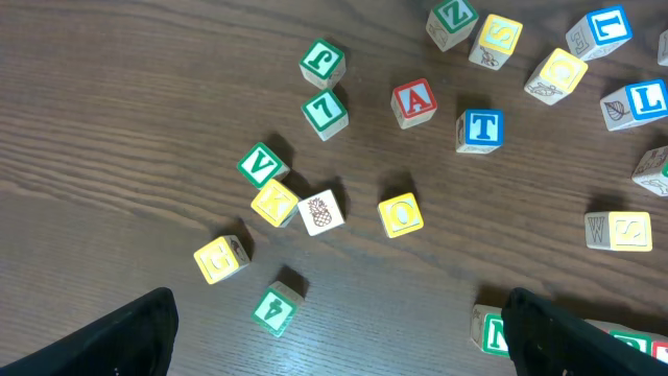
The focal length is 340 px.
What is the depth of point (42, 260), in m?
0.325
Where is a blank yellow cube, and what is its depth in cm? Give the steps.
Position in the image: (221, 257)
Edge pixels: (200, 270), (242, 246)
Span in the image = √((242 − 200)² + (270 − 246)²) = 48 px
Physical span ≈ 3.9 cm
Distance = focal length × physical span / span in the image = 340 × 3.9 / 48 = 27.6 cm
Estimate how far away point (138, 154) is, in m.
0.330
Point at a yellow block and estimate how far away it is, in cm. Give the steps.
Position in the image: (565, 68)
Edge pixels: (548, 61), (579, 80)
Span in the image = √((579 − 548)² + (80 − 61)²) = 36 px
Physical span ≈ 2.9 cm
Distance = focal length × physical span / span in the image = 340 × 2.9 / 36 = 27.4 cm
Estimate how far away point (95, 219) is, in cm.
32.5
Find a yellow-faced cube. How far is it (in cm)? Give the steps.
Position in the image: (398, 209)
Edge pixels: (382, 222), (418, 209)
Span in the image = √((418 − 382)² + (222 − 209)²) = 38 px
Physical span ≈ 3.1 cm
Distance = focal length × physical span / span in the image = 340 × 3.1 / 38 = 27.7 cm
